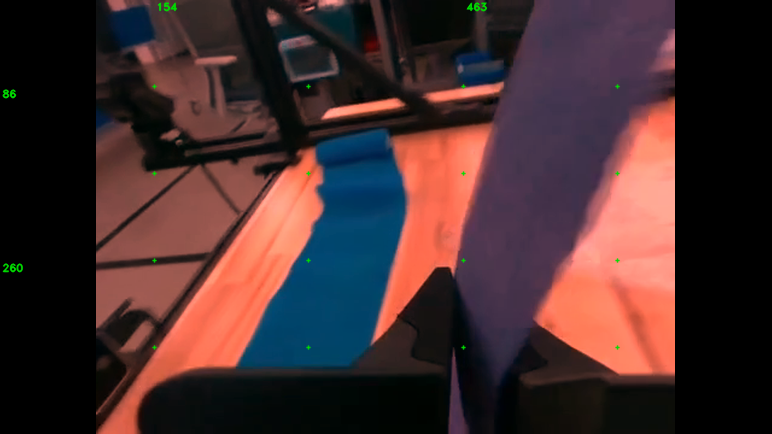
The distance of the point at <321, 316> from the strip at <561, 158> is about 283 mm.
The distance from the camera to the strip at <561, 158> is 59 mm.
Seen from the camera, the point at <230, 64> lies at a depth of 2570 mm.
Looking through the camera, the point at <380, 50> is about 2370 mm away.
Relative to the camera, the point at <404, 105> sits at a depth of 644 mm.
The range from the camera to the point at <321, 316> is 317 mm.
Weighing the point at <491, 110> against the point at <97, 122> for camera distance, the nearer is the point at <491, 110>.
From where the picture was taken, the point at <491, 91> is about 616 mm away.
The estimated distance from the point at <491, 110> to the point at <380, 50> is 2003 mm.
